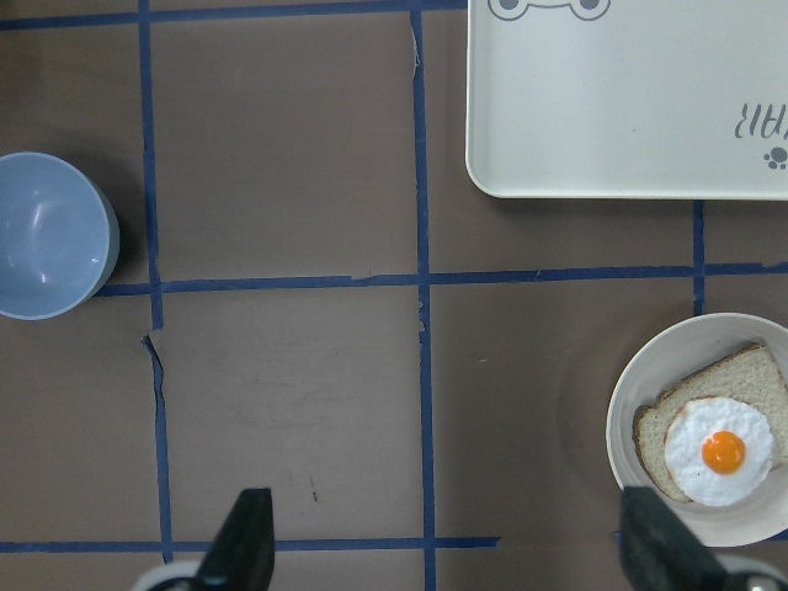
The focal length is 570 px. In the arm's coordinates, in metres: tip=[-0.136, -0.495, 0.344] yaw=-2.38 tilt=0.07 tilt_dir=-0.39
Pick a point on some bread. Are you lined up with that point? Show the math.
Bread: at (745, 376)
Where the gripper would land: (423, 347)
Gap right in the picture ≈ 0.272 m
Gap up in the picture ≈ -0.023 m
Picture right, in the arm's axes = (cos(yaw), sin(yaw)) = (cos(-2.38), sin(-2.38)) = (-0.724, -0.690)
Picture up, in the arm's axes = (-sin(yaw), cos(yaw)) = (0.690, -0.724)
Move = gap right * picture right + gap up * picture up = 0.272 * (-0.724, -0.690) + (-0.023) * (0.690, -0.724) = (-0.213, -0.171) m
Goal = tip + move = (-0.136, -0.495) + (-0.213, -0.171) = (-0.349, -0.666) m
Distance to move = sqrt((-0.213)^2 + (-0.171)^2) = 0.273 m
Lined up (within 0.02 m)? 0.273 >= 0.02, so no
